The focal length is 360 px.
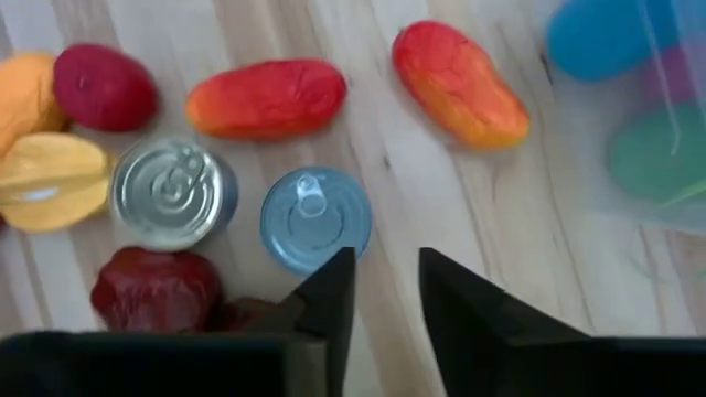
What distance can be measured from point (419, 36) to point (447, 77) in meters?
0.037

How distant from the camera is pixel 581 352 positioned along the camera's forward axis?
4.0 centimetres

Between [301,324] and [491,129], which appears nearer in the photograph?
[301,324]

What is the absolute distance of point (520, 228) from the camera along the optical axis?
30.0 centimetres

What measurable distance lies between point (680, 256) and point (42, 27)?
0.577 metres

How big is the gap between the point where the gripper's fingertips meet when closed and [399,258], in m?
0.197

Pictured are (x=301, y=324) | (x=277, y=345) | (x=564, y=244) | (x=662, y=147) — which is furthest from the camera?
(x=564, y=244)

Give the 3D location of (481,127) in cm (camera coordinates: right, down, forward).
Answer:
(9.0, -5.2, 25.5)

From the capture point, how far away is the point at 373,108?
0.303 meters

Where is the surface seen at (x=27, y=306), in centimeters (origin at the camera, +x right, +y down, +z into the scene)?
(-28.1, 9.0, 30.6)

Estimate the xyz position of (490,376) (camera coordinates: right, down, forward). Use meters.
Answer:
(0.024, 0.031, 0.062)

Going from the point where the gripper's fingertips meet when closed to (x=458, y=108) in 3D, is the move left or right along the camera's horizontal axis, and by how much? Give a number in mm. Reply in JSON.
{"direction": "right", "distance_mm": 63}

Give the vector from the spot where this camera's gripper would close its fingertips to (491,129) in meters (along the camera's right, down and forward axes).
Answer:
(0.086, -0.069, 0.144)

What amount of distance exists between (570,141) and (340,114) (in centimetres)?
19.5

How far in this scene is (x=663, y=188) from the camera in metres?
0.261

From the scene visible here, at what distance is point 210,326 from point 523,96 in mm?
309

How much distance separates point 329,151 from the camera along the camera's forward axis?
0.995 feet

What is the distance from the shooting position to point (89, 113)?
257 mm

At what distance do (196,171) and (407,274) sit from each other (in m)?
0.185

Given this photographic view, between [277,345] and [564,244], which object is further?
[564,244]

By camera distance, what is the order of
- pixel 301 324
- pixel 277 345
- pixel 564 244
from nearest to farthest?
pixel 277 345 → pixel 301 324 → pixel 564 244

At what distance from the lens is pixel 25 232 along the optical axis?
0.307 m

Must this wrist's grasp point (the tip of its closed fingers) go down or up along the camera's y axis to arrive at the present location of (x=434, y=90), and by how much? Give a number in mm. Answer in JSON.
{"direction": "up", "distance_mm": 97}

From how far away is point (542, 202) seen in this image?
0.984ft

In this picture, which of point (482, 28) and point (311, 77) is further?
point (482, 28)

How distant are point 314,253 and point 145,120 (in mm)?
175

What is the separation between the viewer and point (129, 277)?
24.3 cm
